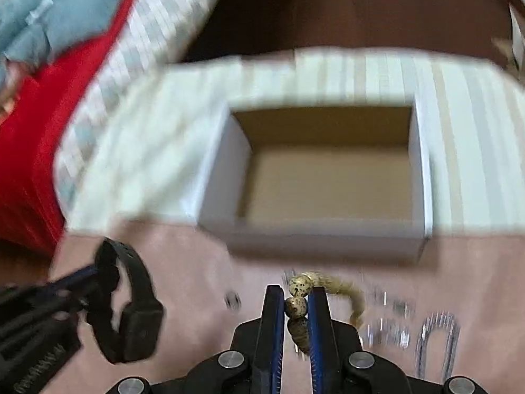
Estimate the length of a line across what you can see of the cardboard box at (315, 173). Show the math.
True size ≈ 14.0 cm
Edges: (315, 106), (315, 258)
Size in the image = 258 − 106 = 152 px
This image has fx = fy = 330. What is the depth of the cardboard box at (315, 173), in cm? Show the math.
Distance from the camera = focal length × true size / size in the image = 330 × 14.0 / 152 = 30.4 cm
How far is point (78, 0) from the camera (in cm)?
49.6
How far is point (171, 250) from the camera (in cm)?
32.0
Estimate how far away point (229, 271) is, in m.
0.298
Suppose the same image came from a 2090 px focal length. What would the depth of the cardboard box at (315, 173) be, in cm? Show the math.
Distance from the camera = focal length × true size / size in the image = 2090 × 14.0 / 152 = 192.5 cm
